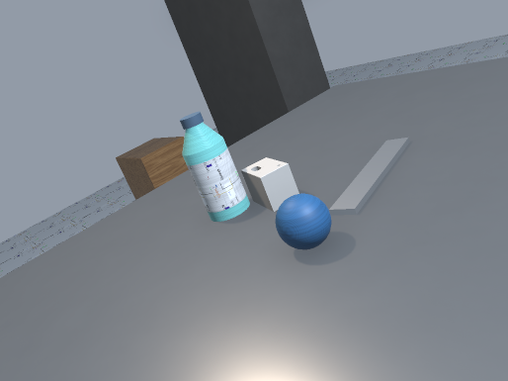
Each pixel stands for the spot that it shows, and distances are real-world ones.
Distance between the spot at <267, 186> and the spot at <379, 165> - 14.4 centimetres
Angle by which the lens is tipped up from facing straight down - 71°
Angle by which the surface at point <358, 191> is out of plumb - 90°
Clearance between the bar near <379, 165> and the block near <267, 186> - 6.9 centimetres
